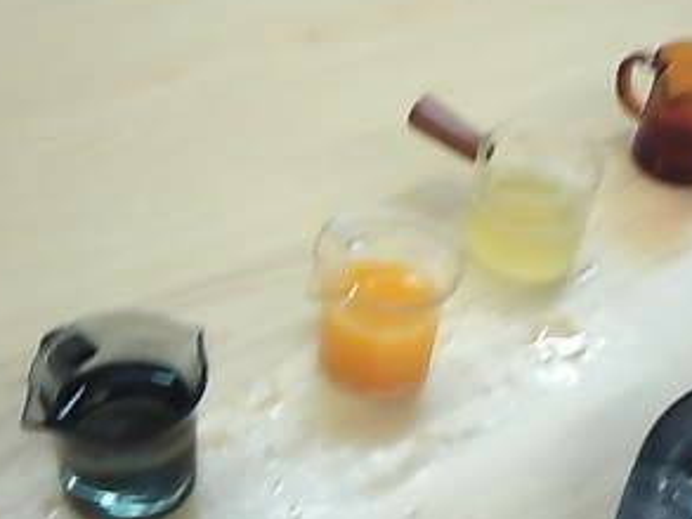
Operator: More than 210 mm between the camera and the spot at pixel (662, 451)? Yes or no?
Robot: yes
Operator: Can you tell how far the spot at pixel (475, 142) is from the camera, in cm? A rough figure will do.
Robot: 53 cm
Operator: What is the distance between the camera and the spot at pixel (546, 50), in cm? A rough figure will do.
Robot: 67 cm
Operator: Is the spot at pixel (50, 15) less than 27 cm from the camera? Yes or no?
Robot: no
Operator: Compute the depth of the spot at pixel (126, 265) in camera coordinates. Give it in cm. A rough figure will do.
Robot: 50 cm
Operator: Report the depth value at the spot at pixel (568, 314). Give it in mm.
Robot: 504 mm
